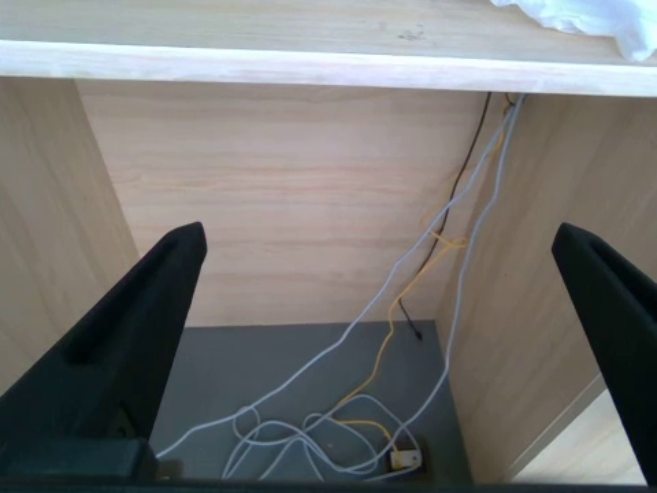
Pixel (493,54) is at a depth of 10 in.
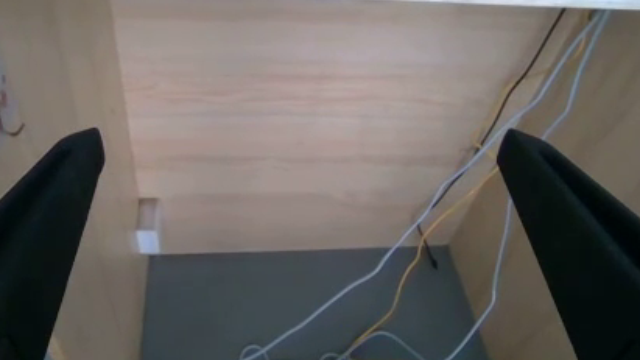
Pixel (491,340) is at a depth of 44 in.
